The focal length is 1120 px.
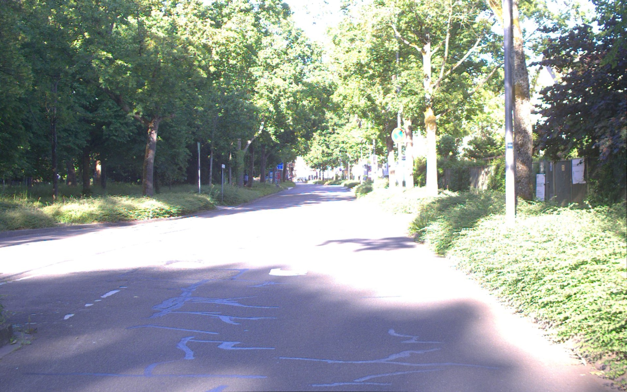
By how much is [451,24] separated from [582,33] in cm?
946

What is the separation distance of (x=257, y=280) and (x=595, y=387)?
8174mm

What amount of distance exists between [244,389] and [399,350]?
218 centimetres

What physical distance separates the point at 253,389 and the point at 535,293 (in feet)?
14.6

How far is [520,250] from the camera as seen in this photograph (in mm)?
13243

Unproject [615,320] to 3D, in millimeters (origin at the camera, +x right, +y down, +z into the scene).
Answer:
(2373, 995, 8735)

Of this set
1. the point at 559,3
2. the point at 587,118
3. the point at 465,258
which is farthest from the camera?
the point at 559,3

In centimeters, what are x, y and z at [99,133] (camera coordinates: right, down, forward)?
(-1197, -327, 6309)

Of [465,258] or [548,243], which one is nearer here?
[548,243]

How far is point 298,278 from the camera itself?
1608 centimetres

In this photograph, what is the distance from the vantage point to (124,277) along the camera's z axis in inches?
623

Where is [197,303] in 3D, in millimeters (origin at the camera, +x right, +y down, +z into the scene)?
(-1311, 1281, 12901)

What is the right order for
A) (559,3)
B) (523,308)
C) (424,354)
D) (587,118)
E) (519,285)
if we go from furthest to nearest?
(559,3)
(587,118)
(519,285)
(523,308)
(424,354)

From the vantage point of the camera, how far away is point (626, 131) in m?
26.8

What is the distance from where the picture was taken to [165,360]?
887 centimetres

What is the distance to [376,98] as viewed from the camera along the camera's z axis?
64.2 metres

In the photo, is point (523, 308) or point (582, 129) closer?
point (523, 308)

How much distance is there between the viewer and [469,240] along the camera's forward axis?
1951 cm

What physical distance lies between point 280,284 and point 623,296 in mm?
6760

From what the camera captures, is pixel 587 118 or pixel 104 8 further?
pixel 104 8

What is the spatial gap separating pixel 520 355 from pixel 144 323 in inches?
149

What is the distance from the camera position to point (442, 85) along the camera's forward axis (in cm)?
4088

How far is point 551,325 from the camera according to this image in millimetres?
11006
